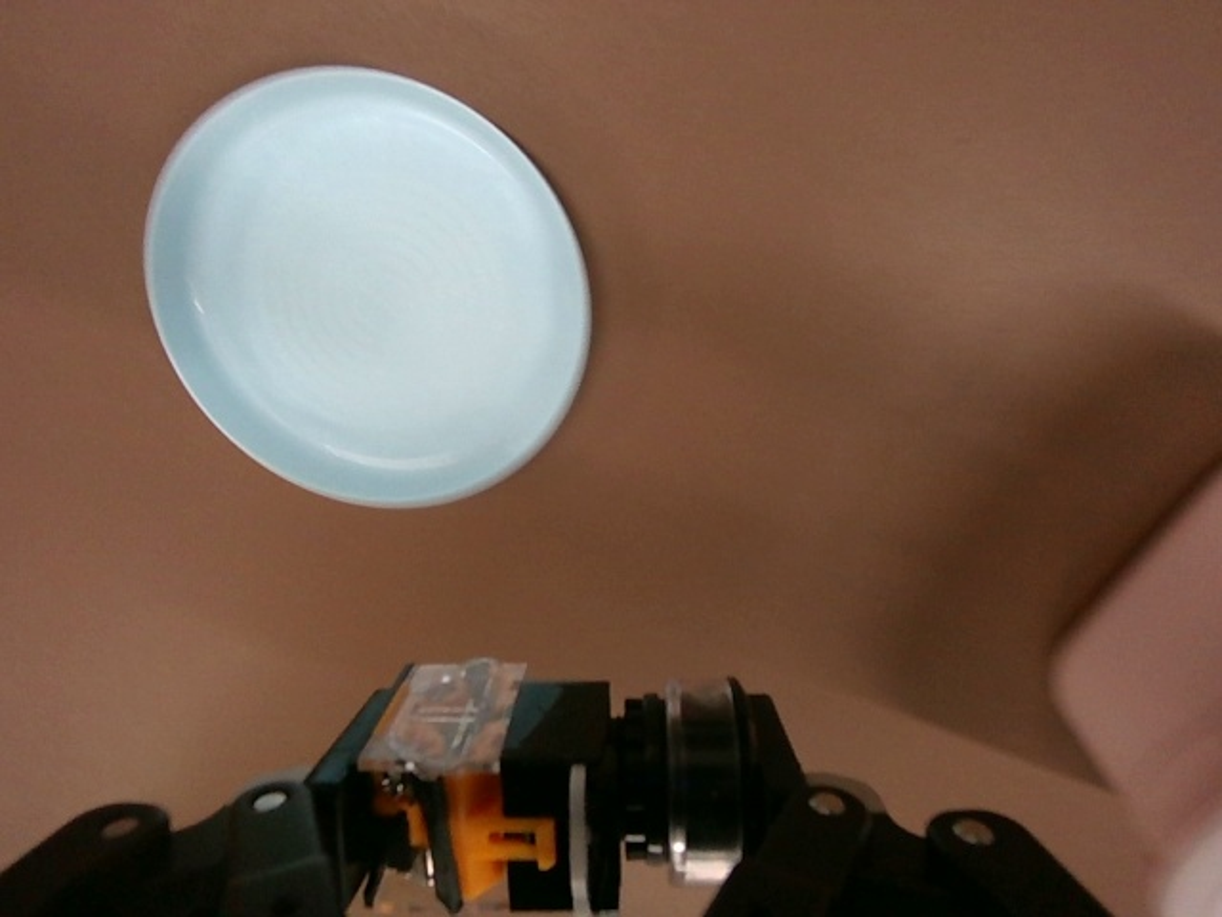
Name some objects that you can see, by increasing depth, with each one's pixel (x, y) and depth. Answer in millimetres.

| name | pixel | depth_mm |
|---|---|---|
| light blue plate | [358, 277] | 325 |
| pink object | [1138, 681] | 357 |

